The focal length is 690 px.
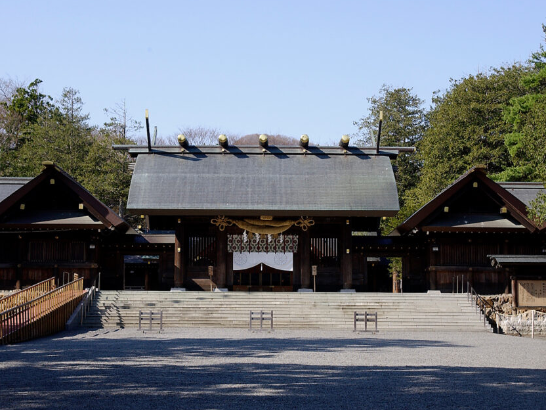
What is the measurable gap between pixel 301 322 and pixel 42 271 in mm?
10938

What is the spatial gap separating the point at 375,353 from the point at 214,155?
1617 cm

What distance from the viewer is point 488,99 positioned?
43112mm

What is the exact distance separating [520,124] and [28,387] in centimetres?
3452

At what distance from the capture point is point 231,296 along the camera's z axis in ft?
84.7

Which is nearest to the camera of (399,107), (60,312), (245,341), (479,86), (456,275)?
(245,341)

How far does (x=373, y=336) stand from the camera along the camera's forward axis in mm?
20424

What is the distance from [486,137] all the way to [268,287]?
20181 mm

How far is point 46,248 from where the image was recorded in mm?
27777

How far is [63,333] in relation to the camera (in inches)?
830

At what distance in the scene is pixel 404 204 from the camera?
48.5 m

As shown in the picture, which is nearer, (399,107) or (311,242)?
(311,242)

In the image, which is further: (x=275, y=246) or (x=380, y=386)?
(x=275, y=246)

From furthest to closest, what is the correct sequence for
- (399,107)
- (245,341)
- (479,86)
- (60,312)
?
(399,107) → (479,86) → (60,312) → (245,341)

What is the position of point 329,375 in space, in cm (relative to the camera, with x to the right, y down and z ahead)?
(100, 305, 1235)

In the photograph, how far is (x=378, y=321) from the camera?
79.1 ft

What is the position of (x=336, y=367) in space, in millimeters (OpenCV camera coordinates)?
(1227, 3148, 13381)

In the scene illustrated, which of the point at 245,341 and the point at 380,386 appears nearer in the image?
the point at 380,386

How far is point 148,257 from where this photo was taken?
40239 mm

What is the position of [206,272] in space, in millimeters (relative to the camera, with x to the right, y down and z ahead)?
(-2811, 2838, 29056)

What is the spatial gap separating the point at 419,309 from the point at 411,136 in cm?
3149

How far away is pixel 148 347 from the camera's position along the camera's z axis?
16.4m

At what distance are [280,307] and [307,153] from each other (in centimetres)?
814
